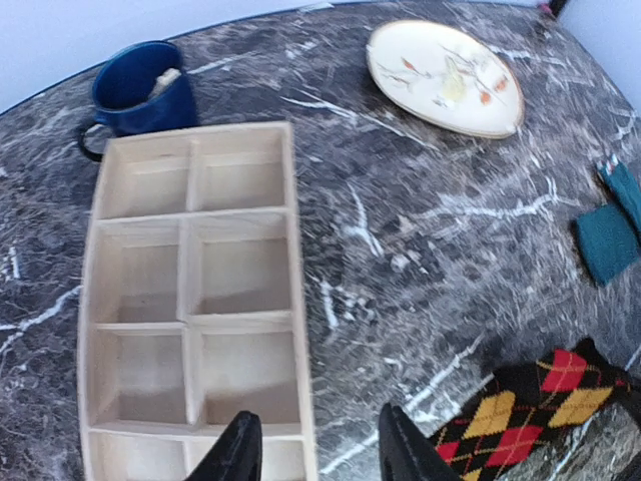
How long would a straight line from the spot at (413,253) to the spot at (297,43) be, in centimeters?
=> 28.9 centimeters.
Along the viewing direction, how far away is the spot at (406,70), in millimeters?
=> 355 millimeters.
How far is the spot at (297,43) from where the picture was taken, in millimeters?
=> 377 millimeters.
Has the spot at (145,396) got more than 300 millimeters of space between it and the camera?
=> No.
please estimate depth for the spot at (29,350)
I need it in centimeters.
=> 23.6 centimeters.
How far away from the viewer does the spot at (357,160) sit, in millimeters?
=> 318 millimeters.
